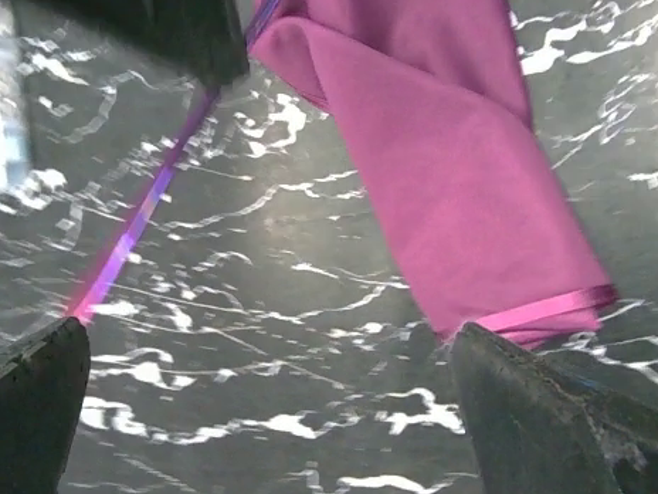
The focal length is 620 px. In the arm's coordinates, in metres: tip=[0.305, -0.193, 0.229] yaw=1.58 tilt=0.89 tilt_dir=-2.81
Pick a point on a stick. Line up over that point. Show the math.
Stick: at (143, 203)
Going straight down, the gripper lands at: (408, 275)
Gap right in the picture ≈ -0.180 m
Gap up in the picture ≈ 0.042 m
Picture right, in the arm's axes = (cos(yaw), sin(yaw)) = (cos(1.58), sin(1.58)) = (-0.009, 1.000)
Picture up, in the arm's axes = (-sin(yaw), cos(yaw)) = (-1.000, -0.009)
Move = gap right × picture right + gap up × picture up = -0.180 × (-0.009, 1.000) + 0.042 × (-1.000, -0.009) = (-0.040, -0.180) m
Goal = tip + move = (0.305, -0.193) + (-0.040, -0.180) = (0.265, -0.373) m
Length of the move = √((-0.040)² + (-0.180)²) = 0.184 m
Already lined up (within 0.02 m)? 0.184 ≥ 0.02, so no
